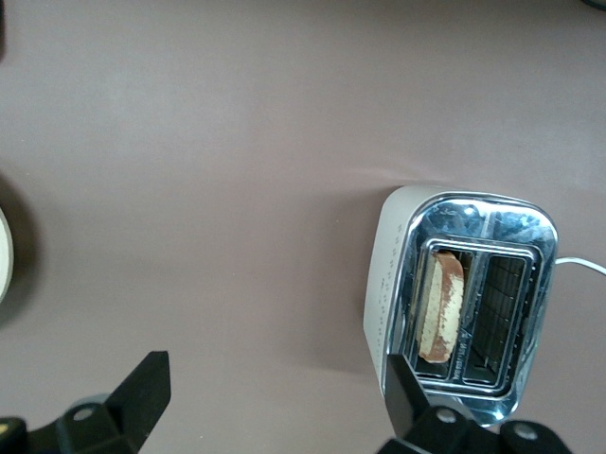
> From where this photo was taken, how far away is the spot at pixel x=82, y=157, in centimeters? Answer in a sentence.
The spot at pixel x=82, y=157 lies at roughly 53.4 centimeters from the camera.
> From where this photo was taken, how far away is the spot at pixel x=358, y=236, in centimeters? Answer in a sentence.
The spot at pixel x=358, y=236 lies at roughly 54.2 centimeters from the camera.
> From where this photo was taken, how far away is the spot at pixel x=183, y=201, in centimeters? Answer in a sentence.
The spot at pixel x=183, y=201 lies at roughly 54.1 centimeters from the camera.
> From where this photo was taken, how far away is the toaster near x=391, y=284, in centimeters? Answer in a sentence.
The toaster near x=391, y=284 lies at roughly 38.2 centimeters from the camera.
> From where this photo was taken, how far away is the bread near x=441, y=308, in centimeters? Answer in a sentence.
The bread near x=441, y=308 lies at roughly 32.2 centimeters from the camera.
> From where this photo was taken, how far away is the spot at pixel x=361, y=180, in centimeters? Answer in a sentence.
The spot at pixel x=361, y=180 lies at roughly 52.9 centimeters from the camera.
